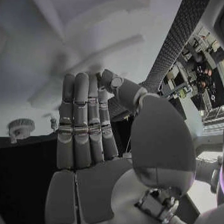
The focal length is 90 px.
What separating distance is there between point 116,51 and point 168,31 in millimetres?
87

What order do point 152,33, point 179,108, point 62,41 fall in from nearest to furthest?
1. point 62,41
2. point 152,33
3. point 179,108

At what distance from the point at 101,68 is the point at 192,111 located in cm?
399.9

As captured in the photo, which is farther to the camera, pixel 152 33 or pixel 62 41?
pixel 152 33

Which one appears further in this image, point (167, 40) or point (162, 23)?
point (167, 40)

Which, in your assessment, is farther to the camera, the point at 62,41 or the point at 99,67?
the point at 99,67

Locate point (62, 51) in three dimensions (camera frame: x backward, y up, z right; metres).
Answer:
(-0.068, 0.047, -0.050)

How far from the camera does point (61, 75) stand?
0.303ft

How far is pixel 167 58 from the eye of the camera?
0.586 feet

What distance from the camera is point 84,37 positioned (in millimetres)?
68

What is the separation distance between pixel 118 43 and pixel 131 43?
0.69 inches

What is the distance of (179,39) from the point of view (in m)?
0.12

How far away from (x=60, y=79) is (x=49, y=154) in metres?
0.44

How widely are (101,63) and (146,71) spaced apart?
0.13 meters

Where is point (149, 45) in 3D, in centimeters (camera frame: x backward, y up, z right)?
(-10.7, 8.3, 5.7)

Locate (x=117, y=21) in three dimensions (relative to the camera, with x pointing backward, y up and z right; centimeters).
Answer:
(-6.3, 6.9, 0.4)

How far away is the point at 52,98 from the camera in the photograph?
115 mm

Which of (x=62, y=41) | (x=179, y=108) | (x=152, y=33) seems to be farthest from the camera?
(x=179, y=108)

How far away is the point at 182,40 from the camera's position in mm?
122

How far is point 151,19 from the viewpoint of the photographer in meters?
0.07

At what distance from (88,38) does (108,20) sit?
0.077ft

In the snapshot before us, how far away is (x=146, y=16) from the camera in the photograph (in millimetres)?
63

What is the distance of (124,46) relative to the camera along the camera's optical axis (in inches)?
3.65
